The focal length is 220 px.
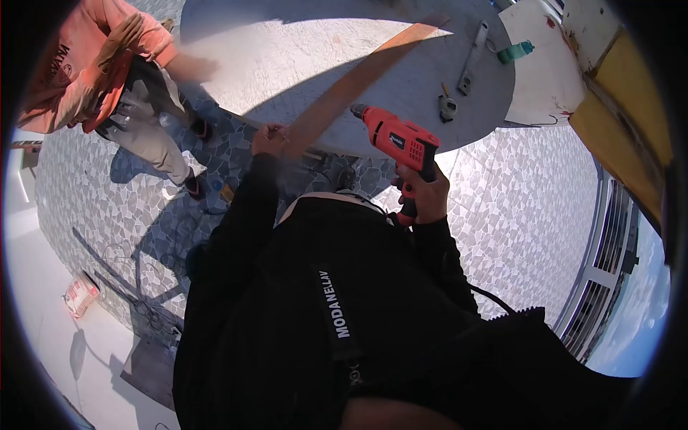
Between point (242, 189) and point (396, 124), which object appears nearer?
point (396, 124)

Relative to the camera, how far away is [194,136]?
1.120 metres

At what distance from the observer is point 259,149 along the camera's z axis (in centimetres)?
46.8

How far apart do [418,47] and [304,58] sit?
1.359 ft

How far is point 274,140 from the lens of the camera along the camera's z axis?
487 mm

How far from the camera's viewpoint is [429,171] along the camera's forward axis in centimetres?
35.2

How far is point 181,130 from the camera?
1099 millimetres

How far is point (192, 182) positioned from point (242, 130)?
1.537ft

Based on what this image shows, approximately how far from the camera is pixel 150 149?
0.663 meters

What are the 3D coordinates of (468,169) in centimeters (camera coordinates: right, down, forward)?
(99.6, -36.9, 151.9)

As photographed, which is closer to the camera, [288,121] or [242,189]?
[242,189]

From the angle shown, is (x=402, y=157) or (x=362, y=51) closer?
(x=402, y=157)

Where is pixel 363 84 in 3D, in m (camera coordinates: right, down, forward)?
(0.065, -0.394, 0.579)

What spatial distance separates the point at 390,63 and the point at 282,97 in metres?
0.363

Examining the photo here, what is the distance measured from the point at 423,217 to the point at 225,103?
2.001 feet

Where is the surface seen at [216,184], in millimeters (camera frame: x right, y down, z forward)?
(-770, -194, 1197)

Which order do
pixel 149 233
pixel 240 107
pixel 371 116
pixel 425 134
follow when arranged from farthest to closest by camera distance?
pixel 149 233
pixel 240 107
pixel 371 116
pixel 425 134

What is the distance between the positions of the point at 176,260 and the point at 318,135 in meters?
1.371

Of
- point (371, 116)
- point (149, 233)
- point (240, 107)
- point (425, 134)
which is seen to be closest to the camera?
point (425, 134)

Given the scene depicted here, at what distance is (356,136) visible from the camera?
60.9 cm

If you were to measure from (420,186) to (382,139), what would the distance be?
0.366ft

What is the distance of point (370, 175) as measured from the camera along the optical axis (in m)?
1.378

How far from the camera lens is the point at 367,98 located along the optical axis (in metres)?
0.597
